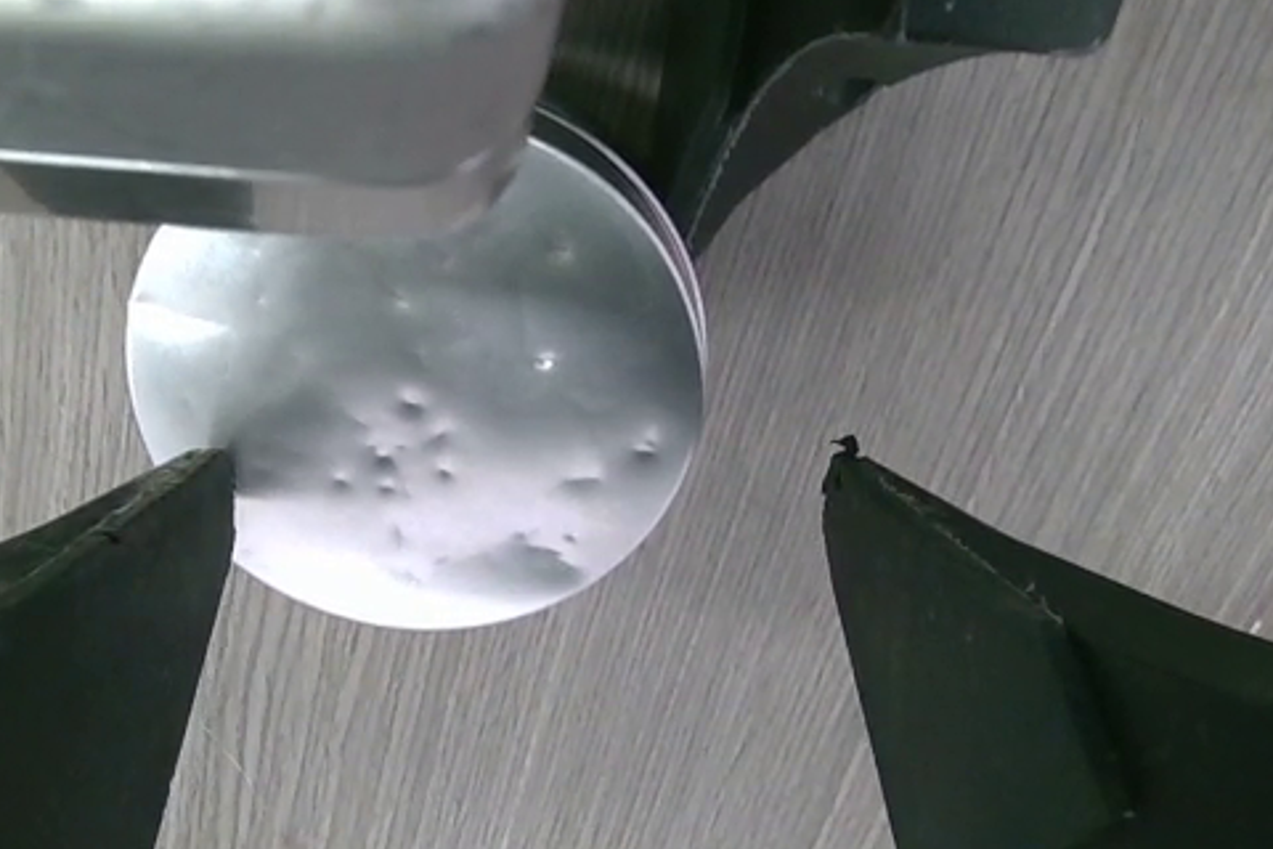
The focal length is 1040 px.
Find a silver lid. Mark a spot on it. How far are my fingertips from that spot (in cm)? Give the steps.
Where the fingertips would meet: pixel (520, 485), depth ~ 14.9 cm
Silver lid: pixel (457, 415), depth ~ 14.7 cm
Ahead = object depth - fingertip depth = 14.7 - 14.9 = -0.2 cm
Right of the fingertips ~ -0.9 cm
Down from the fingertips ~ -1.0 cm
Distance = sqrt(ahead**2 + right**2 + down**2) = sqrt((-0.2)**2 + (-0.9)**2 + (-1.0)**2) = 1.4 cm
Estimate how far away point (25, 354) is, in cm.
21.4
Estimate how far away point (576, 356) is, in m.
0.14
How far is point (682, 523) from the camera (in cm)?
23.8
